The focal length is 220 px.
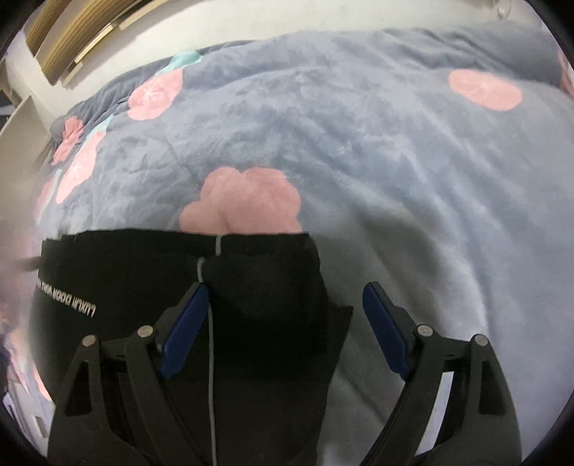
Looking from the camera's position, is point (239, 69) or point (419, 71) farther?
point (239, 69)

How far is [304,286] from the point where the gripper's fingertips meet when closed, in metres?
0.022

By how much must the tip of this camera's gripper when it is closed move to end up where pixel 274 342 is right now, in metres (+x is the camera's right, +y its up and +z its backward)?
(-0.009, -0.042, -0.011)

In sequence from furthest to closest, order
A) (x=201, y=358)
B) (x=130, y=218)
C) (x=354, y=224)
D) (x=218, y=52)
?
(x=218, y=52), (x=130, y=218), (x=354, y=224), (x=201, y=358)

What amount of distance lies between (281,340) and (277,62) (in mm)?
412

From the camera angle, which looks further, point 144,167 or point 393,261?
point 144,167

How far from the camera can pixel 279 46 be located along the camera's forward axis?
1.057 ft

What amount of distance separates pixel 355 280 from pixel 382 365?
0.253 ft

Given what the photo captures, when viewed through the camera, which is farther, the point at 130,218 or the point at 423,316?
the point at 130,218

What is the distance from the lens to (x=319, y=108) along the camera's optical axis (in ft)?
0.837

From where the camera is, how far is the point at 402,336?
69 mm

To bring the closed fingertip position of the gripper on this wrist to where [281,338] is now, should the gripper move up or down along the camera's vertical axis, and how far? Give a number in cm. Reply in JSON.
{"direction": "down", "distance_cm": 3.9}

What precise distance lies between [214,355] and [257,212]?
0.139 metres

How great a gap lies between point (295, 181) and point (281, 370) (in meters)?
0.177

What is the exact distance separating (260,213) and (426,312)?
0.180 metres

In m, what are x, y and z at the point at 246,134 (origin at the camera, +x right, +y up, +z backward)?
(-0.051, 0.127, -0.273)

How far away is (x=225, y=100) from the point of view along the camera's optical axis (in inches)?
12.43

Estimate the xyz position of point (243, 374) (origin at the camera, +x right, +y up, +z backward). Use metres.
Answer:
(-0.031, -0.107, -0.136)

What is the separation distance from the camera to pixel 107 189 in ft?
1.028

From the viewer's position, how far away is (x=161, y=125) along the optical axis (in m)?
0.349

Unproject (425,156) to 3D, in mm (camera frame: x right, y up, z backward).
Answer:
(143, 75, -184)

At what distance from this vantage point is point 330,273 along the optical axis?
180 millimetres

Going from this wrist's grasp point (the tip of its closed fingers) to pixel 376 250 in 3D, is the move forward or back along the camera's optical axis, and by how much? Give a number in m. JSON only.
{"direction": "forward", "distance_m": 0.048}

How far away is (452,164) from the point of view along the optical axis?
0.168 metres

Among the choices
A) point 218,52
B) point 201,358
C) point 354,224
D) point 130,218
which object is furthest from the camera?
point 218,52

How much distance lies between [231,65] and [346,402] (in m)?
0.532

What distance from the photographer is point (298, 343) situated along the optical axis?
0.141 metres
